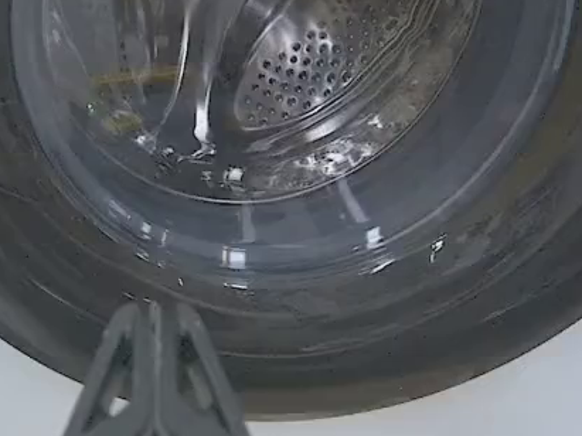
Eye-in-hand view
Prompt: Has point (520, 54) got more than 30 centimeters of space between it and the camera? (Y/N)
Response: Y.

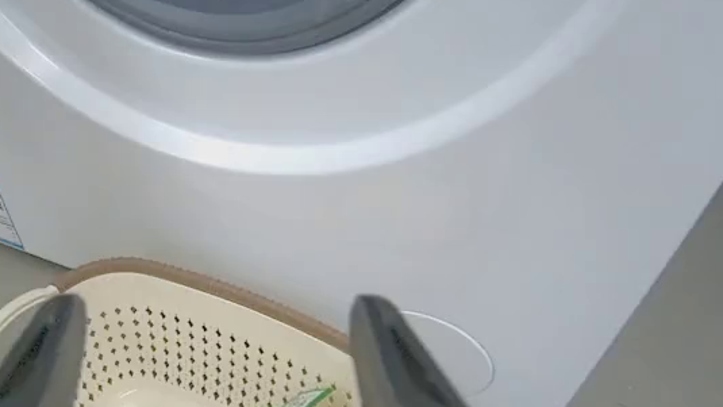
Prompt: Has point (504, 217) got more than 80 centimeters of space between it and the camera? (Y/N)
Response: N.

